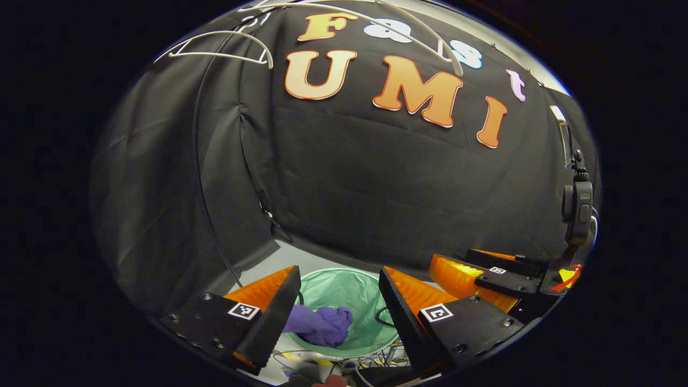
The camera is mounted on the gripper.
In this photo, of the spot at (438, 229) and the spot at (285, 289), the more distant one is the spot at (438, 229).
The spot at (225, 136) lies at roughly 62 cm from the camera.
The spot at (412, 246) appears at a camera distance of 85 cm.
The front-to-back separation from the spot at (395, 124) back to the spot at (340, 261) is 30 cm.
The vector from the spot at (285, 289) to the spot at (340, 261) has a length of 85 cm.
